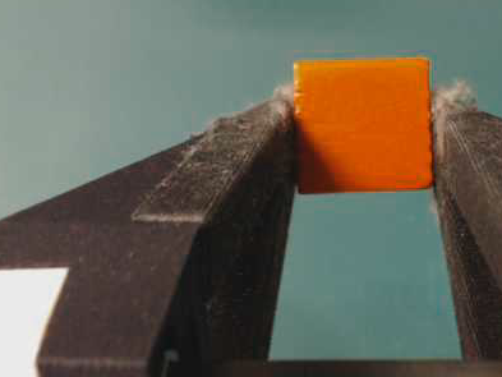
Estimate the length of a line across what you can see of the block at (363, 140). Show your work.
True span ≈ 2.5 cm
Edges: (362, 59), (365, 192)
Span in the image = √((365 - 362)² + (192 - 59)²) = 133 px
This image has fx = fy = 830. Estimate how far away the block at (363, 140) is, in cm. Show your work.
Distance = focal length × true span / span in the image = 830 × 2.5 / 133 = 15.6 cm
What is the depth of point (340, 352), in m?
0.298
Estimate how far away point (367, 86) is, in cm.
15.5
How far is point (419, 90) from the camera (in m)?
0.155
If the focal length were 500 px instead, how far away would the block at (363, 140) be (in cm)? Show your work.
Distance = focal length × true span / span in the image = 500 × 2.5 / 133 = 9.4 cm
